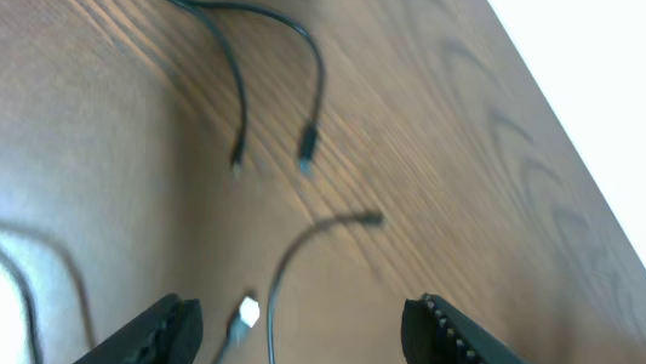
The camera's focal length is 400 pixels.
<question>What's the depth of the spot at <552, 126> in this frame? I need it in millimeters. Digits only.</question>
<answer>563</answer>
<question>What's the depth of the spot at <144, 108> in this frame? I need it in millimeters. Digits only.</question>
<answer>276</answer>
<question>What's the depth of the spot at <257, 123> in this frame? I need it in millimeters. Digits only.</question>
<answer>324</answer>
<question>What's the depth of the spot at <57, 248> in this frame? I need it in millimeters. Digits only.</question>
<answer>251</answer>
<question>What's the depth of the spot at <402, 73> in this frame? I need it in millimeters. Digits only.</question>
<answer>408</answer>
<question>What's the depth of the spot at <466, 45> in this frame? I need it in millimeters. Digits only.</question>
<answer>458</answer>
